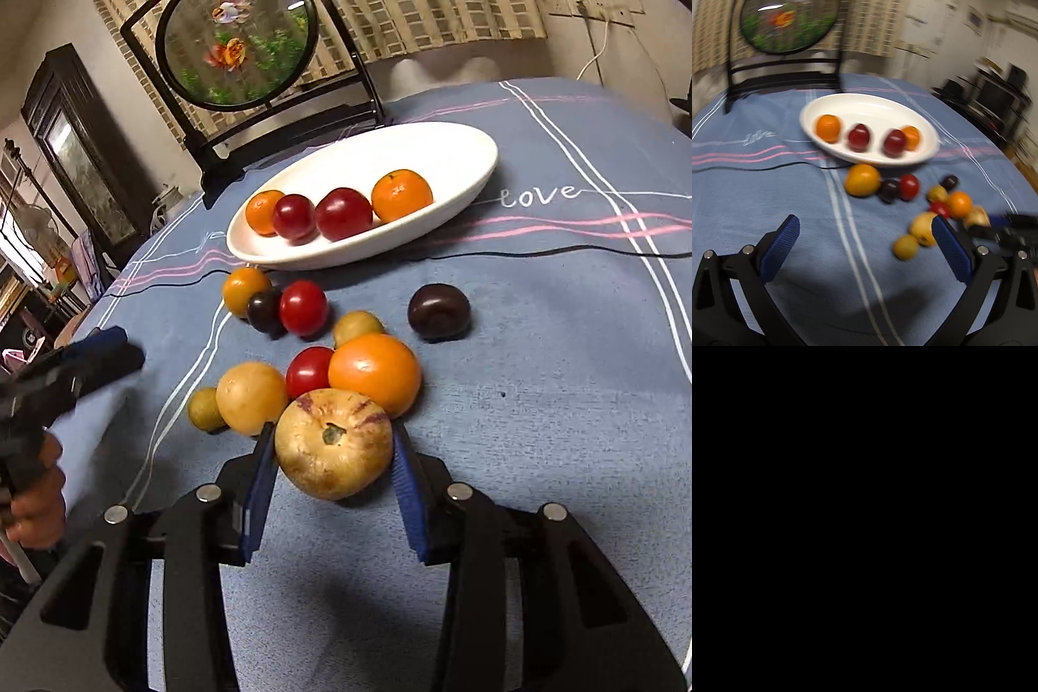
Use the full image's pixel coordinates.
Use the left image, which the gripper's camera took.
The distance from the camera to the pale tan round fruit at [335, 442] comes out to 100 mm.
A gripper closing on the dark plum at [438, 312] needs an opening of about 31 mm.
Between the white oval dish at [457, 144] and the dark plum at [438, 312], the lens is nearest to the dark plum.
